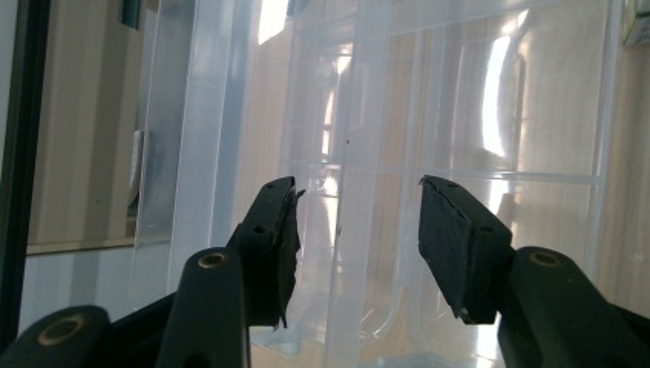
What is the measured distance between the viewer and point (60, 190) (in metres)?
1.077

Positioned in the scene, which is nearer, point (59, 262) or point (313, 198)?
point (313, 198)

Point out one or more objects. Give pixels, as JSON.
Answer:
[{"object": "lid ridge", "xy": [361, 184]}]

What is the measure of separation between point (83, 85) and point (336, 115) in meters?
1.153

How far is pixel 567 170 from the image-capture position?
24.1 cm

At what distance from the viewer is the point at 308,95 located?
39.2 centimetres

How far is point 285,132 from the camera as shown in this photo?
410 millimetres

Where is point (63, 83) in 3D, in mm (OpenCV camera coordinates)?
(-854, -326, 1075)

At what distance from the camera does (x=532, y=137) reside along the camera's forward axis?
256 millimetres

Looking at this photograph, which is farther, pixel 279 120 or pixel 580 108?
pixel 279 120

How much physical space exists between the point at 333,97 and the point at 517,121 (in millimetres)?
185

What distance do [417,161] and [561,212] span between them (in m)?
0.118

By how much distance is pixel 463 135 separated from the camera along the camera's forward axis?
0.940 ft

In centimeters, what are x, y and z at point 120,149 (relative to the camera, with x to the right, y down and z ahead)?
(-75.6, -12.5, 121.6)

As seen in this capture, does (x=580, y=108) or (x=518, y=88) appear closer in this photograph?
(x=580, y=108)

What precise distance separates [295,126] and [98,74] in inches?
43.70

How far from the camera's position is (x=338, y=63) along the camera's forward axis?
1.207 ft

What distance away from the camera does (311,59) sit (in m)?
0.392
